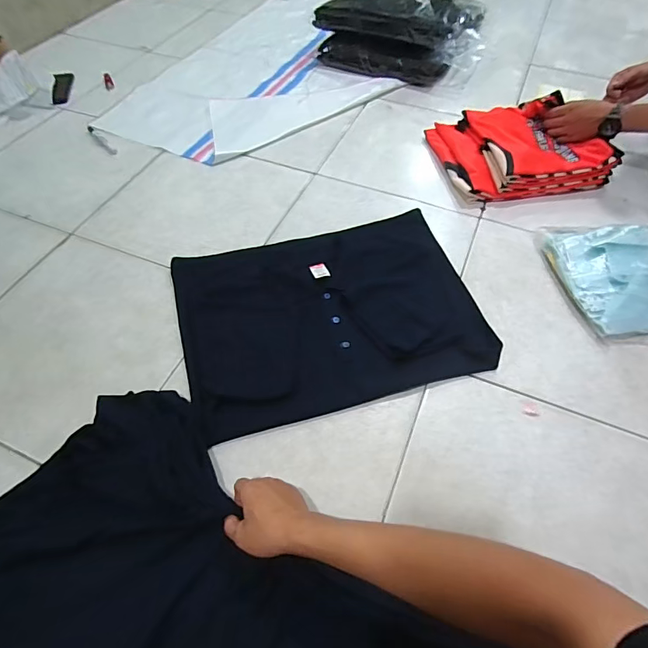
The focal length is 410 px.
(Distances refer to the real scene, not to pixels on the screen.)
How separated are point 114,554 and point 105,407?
0.20 metres

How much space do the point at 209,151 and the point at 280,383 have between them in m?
0.65

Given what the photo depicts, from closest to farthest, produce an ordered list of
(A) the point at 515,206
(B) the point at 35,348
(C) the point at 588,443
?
(C) the point at 588,443 → (B) the point at 35,348 → (A) the point at 515,206

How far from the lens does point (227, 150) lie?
1003mm

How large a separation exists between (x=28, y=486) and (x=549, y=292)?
34.69 inches

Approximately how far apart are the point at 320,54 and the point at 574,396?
1.17m

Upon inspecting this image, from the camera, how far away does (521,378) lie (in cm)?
68.0

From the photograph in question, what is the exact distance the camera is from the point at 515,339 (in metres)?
0.71

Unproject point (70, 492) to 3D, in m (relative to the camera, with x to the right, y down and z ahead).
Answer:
(-0.316, 0.210, 0.510)

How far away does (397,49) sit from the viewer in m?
1.16

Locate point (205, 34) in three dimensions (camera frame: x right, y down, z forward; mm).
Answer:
(-403, -988, 1394)

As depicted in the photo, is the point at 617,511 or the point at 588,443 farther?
the point at 588,443

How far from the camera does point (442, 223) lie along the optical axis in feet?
2.92

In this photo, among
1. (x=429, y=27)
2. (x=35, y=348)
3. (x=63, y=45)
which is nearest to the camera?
(x=35, y=348)

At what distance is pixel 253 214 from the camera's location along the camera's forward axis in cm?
88.8

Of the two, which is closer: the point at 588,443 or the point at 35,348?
the point at 588,443

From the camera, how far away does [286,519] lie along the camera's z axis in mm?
448

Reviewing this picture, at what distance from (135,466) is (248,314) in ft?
1.01

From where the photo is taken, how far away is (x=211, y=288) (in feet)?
2.53

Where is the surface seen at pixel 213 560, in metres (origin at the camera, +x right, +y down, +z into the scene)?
(-0.138, 0.296, 0.510)

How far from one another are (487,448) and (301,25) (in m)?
1.37

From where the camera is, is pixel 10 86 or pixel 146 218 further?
pixel 10 86

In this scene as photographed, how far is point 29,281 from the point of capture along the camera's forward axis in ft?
2.62
